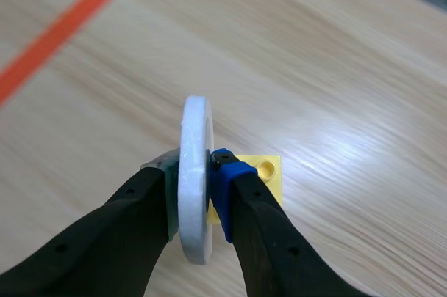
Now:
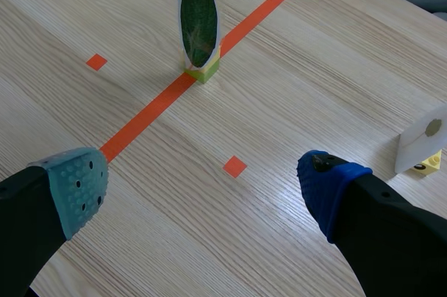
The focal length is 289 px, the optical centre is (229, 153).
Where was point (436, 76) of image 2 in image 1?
[413, 110]
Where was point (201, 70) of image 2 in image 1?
out of view
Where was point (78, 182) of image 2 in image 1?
on the gripper
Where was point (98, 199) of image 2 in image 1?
on the gripper
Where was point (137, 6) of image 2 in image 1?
out of view
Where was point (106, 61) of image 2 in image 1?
out of view
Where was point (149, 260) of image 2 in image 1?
out of view
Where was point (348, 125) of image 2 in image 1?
hidden
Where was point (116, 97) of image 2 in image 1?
out of view
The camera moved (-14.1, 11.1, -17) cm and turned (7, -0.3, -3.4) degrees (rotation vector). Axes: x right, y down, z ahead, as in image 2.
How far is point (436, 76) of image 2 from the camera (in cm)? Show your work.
In image 1: (413, 110)
Lens distortion: small
Without the rotation = (413, 110) rotated by (-7, 0.3, 3.4) degrees = (415, 156)
Disparity in y = 156 − 76 = 80 px
Pixels from centre = 156 − 153 = 3 px
Depth = (focal length × move down − pixels from centre × move ahead) ÷ disparity = (289 × 11.1 − 3 × (-17)) ÷ 80 = (3207.9 − (-51)) ÷ 80 = 3258.9 ÷ 80 = 40.7 cm
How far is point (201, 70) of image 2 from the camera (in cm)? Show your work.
In image 1: out of view, so can't triangulate
Depth by eye ≈ 33.8 cm
